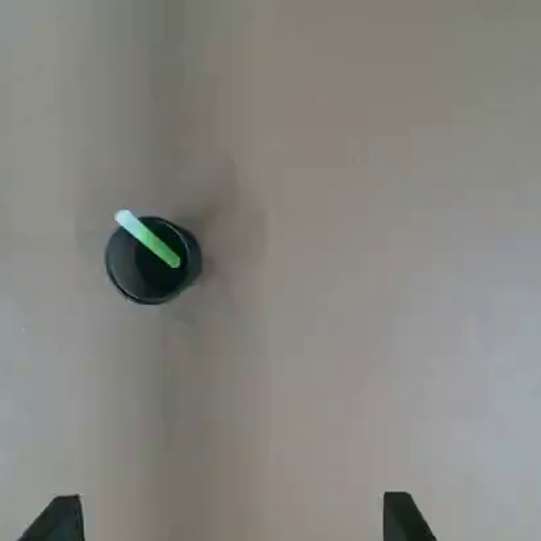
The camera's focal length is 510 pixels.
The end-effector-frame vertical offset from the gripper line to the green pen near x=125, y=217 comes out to one hundred eleven millimetres up.
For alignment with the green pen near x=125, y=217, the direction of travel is left.
